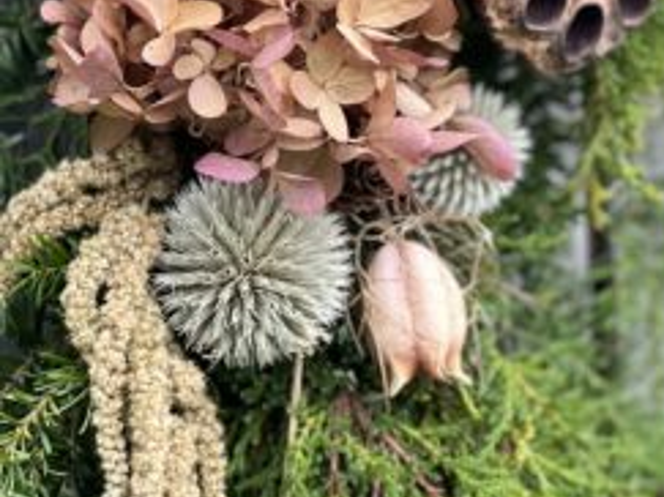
* **the nigella pod at x=413, y=315 physical width:** 1 inch
